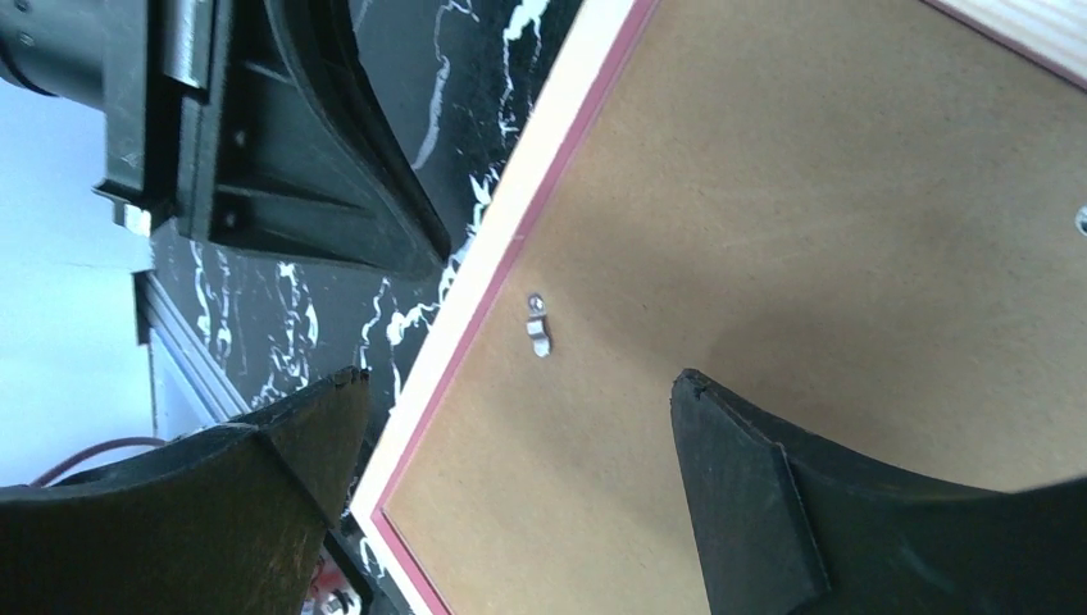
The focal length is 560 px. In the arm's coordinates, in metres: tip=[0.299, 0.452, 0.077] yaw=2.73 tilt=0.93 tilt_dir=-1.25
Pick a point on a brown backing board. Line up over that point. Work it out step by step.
Brown backing board: pixel (805, 237)
Where the gripper would land: (612, 342)
Error right in the picture ≈ 0.058 m
Error up in the picture ≈ 0.038 m
Picture right, in the arm's axes = (cos(yaw), sin(yaw)) = (cos(2.73), sin(2.73)) = (-0.916, 0.400)
Picture up, in the arm's axes = (-sin(yaw), cos(yaw)) = (-0.400, -0.916)
Move = error right * picture right + error up * picture up = 0.058 * (-0.916, 0.400) + 0.038 * (-0.400, -0.916) = (-0.068, -0.012) m
Target = tip + move = (0.299, 0.452) + (-0.068, -0.012) = (0.231, 0.440) m
Length of the move = sqrt((-0.068)^2 + (-0.012)^2) = 0.069 m
Lined up already (within 0.02 m)? 0.069 >= 0.02, so no
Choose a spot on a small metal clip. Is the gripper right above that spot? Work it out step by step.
Small metal clip: pixel (537, 308)
Where the gripper would land: (612, 342)
Error right in the picture ≈ -0.033 m
Error up in the picture ≈ 0.008 m
Picture right, in the arm's axes = (cos(yaw), sin(yaw)) = (cos(2.73), sin(2.73)) = (-0.916, 0.400)
Picture up, in the arm's axes = (-sin(yaw), cos(yaw)) = (-0.400, -0.916)
Move = error right * picture right + error up * picture up = -0.033 * (-0.916, 0.400) + 0.008 * (-0.400, -0.916) = (0.027, -0.021) m
Target = tip + move = (0.299, 0.452) + (0.027, -0.021) = (0.326, 0.431) m
Length of the move = sqrt(0.027^2 + (-0.021)^2) = 0.034 m
Lined up (within 0.02 m)? 0.034 >= 0.02, so no
